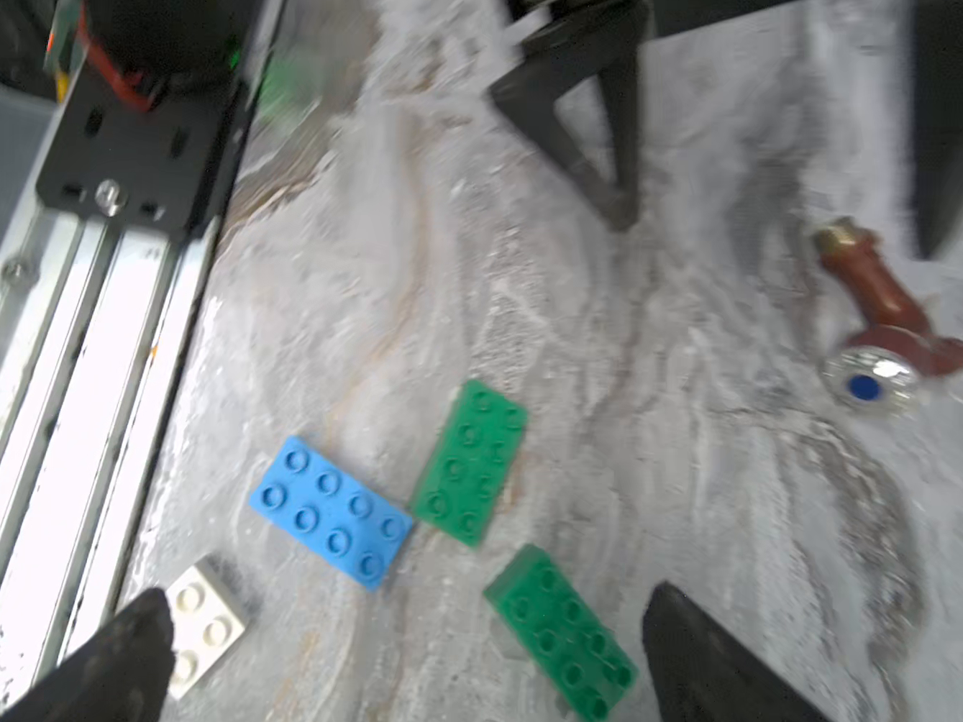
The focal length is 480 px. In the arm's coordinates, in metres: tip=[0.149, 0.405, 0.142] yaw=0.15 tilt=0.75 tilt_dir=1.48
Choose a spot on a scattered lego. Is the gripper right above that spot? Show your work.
Scattered lego: pixel (331, 511)
Going straight down, the gripper lands at: (358, 540)
Gap right in the picture ≈ -0.012 m
Gap up in the picture ≈ 0.011 m
Picture right, in the arm's axes = (cos(yaw), sin(yaw)) = (cos(0.15), sin(0.15)) = (0.989, 0.149)
Picture up, in the arm's axes = (-sin(yaw), cos(yaw)) = (-0.149, 0.989)
Move = gap right × picture right + gap up × picture up = -0.012 × (0.989, 0.149) + 0.011 × (-0.149, 0.989) = (-0.014, 0.009) m
Goal = tip + move = (0.149, 0.405) + (-0.014, 0.009) = (0.135, 0.414) m
Distance to move = √((-0.014)² + 0.009²) = 0.017 m
Lined up (within 0.02 m)? 0.017 < 0.02, so yes
